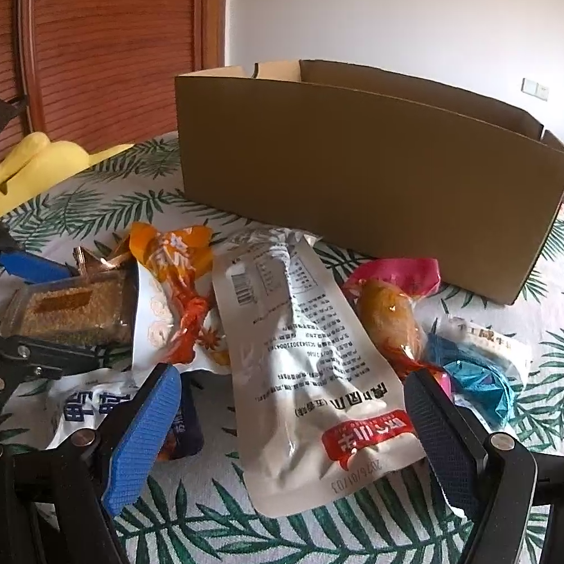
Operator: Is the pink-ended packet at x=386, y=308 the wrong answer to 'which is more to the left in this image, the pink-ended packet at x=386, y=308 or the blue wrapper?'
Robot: no
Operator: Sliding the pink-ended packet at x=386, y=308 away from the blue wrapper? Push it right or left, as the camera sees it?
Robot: left
